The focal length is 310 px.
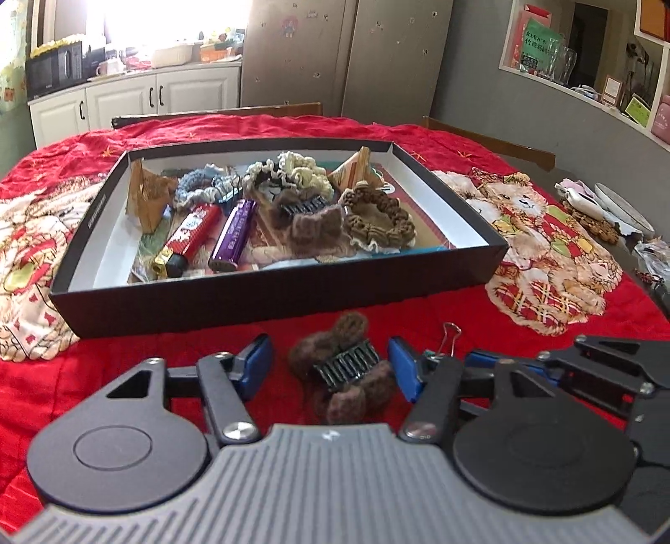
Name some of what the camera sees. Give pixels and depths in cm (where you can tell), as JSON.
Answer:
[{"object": "plate", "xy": [620, 205]}, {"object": "purple bar", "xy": [235, 234], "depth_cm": 21.7}, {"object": "black box", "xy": [272, 301], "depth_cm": 17.6}, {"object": "red bar", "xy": [189, 234], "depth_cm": 21.0}, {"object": "brown fuzzy hair clip", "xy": [344, 368], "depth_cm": 13.9}]

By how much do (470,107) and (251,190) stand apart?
1.334 metres

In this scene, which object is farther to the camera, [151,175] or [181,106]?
[181,106]

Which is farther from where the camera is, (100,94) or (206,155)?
(100,94)

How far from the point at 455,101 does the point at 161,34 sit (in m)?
1.796

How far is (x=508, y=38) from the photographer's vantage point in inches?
34.00

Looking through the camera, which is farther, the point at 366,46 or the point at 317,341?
the point at 366,46

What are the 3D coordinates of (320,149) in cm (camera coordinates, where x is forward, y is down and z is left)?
(34.6, -13.6, 1.4)

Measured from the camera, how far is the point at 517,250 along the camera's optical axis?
28.8cm

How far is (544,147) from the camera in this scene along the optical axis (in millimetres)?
866

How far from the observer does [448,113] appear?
1330 millimetres

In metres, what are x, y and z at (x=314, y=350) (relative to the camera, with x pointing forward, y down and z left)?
(0.143, 0.040, 0.008)

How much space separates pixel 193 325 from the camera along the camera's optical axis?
0.169 m

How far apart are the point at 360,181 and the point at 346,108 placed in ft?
3.904

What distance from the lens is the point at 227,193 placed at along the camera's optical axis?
261 millimetres

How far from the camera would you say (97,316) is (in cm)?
14.0

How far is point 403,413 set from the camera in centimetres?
15.0

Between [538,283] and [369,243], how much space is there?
6.82 inches
